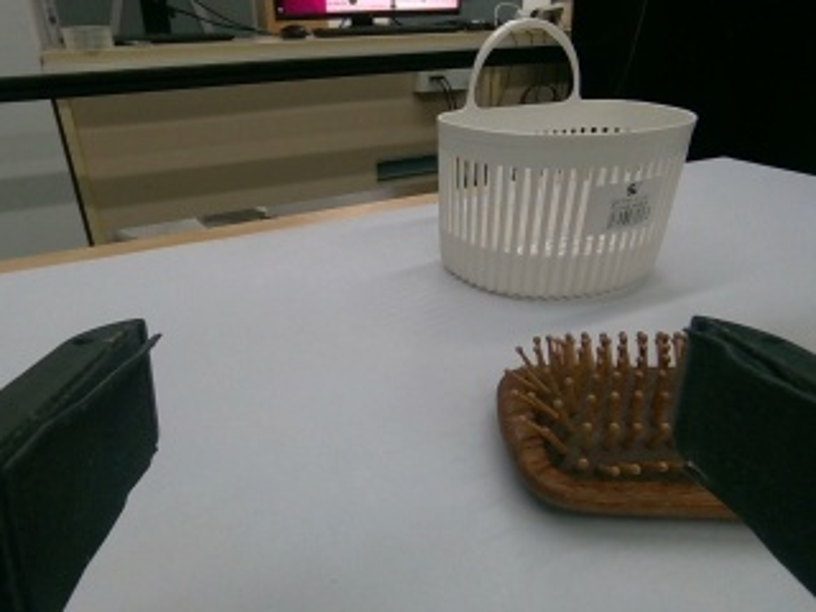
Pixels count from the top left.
Question: Is the basket more than 70 mm wide, edge to edge?
Answer: Yes.

Question: how far is it the hairbrush at (587, 396) to the basket at (559, 172)
(Unit: mm) Roughly is fine.
Answer: 145

Question: Can you tell me which is farther away, the basket or the hairbrush at (587, 396)?
Answer: basket

